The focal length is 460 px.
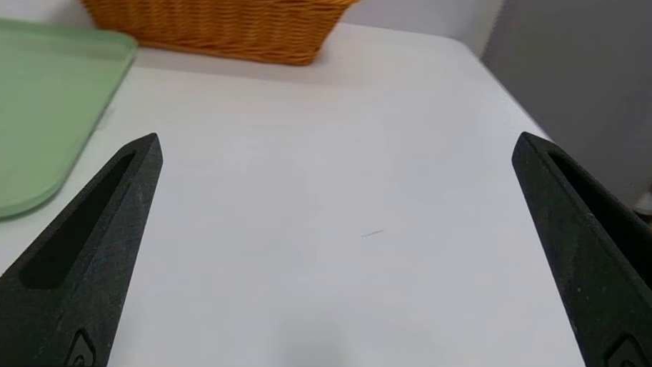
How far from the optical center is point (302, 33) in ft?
1.482

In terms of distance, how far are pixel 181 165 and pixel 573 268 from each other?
10.76 inches

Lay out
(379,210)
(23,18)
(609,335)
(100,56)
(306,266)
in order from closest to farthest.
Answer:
(609,335)
(306,266)
(379,210)
(100,56)
(23,18)

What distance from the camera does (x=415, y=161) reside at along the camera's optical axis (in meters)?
0.381

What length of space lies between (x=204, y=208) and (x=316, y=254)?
0.254ft

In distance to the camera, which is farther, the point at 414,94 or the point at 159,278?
the point at 414,94

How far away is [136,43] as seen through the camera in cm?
43.6

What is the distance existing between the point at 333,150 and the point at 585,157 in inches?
25.34

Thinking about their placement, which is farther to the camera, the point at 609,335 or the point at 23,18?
the point at 23,18

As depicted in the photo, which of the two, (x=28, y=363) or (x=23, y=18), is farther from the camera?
(x=23, y=18)

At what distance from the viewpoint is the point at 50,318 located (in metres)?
0.065

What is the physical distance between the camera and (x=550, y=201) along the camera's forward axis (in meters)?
0.104

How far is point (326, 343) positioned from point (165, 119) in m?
0.225

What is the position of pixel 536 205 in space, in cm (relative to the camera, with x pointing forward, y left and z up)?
(11.1, -4.9, -0.5)

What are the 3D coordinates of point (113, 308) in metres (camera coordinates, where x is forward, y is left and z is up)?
(0.087, 0.041, -0.024)

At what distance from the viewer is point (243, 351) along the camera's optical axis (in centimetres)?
21.9

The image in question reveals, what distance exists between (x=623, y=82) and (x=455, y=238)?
619 millimetres

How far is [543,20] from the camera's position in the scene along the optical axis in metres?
0.719

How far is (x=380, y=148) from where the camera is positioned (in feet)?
1.272

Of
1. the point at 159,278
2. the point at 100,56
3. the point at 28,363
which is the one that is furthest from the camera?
the point at 100,56

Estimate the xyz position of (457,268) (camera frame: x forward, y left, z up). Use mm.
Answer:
(292, -80, -52)

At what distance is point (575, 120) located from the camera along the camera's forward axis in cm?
80.3
